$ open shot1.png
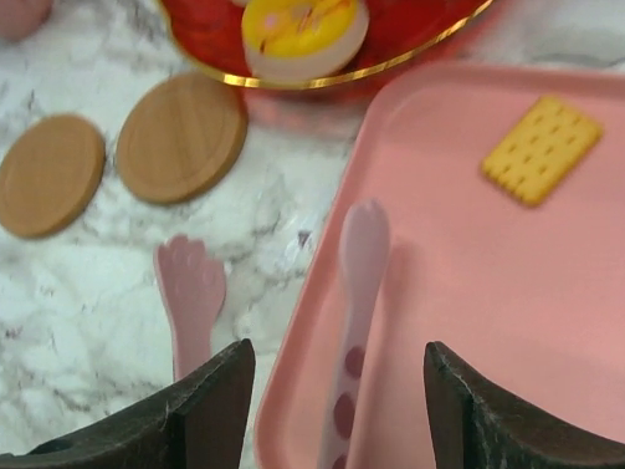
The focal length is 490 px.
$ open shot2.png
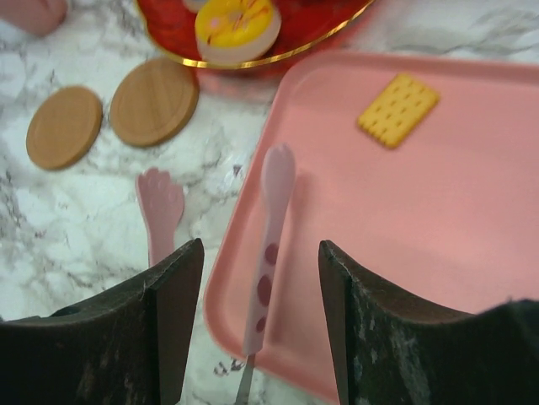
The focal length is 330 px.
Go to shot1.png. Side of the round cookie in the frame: left.
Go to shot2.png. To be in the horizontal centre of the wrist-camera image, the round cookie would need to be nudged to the right.
